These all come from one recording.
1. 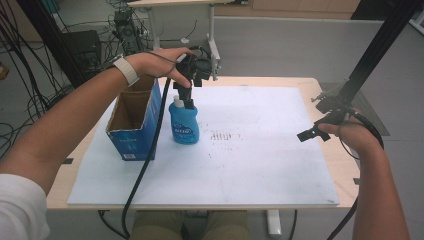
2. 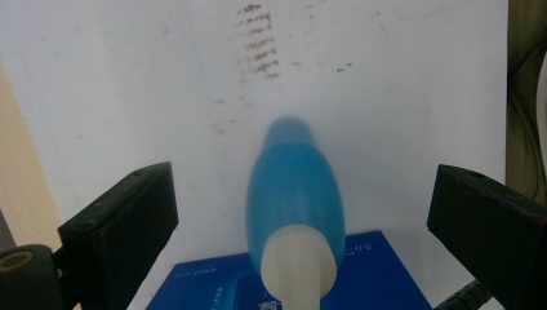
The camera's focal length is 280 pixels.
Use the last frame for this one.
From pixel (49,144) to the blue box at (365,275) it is 347 millimeters.
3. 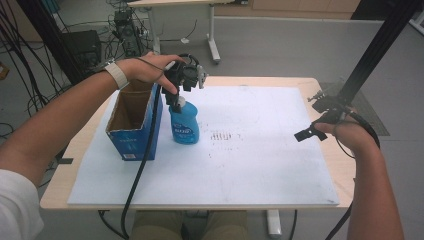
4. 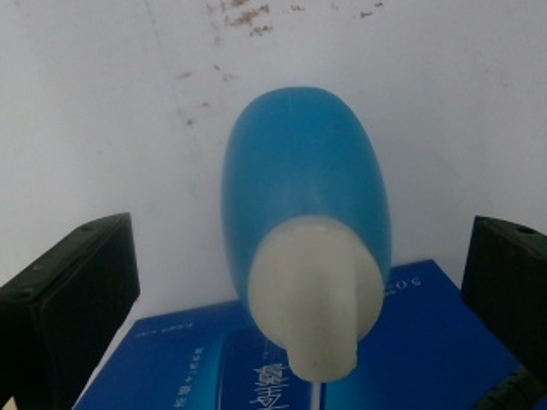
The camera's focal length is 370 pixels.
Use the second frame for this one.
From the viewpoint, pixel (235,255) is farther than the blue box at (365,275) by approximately 78 millimeters.
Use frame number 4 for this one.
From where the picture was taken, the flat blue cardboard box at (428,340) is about 202 millimeters away.
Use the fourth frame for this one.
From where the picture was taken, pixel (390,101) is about 256 millimeters away.
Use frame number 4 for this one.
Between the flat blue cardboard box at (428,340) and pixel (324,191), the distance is 148 millimeters.
